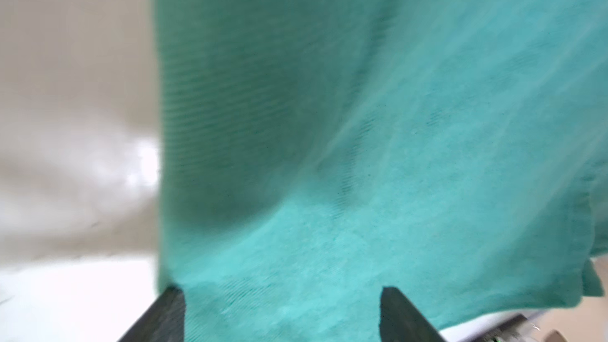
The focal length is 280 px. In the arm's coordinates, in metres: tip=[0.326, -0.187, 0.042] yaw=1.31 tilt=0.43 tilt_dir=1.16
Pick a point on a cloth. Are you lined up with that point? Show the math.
Cloth: at (357, 187)
Going straight down, the gripper lands at: (257, 252)
Gap right in the picture ≈ 0.041 m
Gap up in the picture ≈ 0.022 m
Picture right, in the arm's axes = (cos(yaw), sin(yaw)) = (cos(1.31), sin(1.31)) = (0.258, 0.966)
Picture up, in the arm's axes = (-sin(yaw), cos(yaw)) = (-0.966, 0.258)
Move = gap right · picture right + gap up · picture up = 0.041 · (0.258, 0.966) + 0.022 · (-0.966, 0.258) = (-0.011, 0.045) m
Goal = tip + move = (0.326, -0.187) + (-0.011, 0.045) = (0.315, -0.142) m
Length of the move = √((-0.011)² + 0.045²) = 0.046 m
Lined up (within 0.02 m)? 0.046 ≥ 0.02, so no
